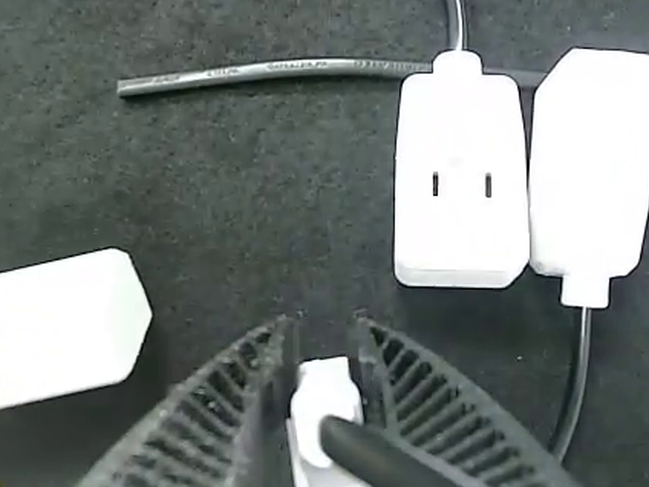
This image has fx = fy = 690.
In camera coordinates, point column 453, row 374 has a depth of 109mm.
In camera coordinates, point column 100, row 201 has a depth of 181mm.
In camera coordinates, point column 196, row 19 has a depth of 190mm.
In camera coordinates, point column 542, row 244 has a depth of 152mm.
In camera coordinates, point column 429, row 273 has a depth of 153mm.
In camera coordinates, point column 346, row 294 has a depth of 171mm.
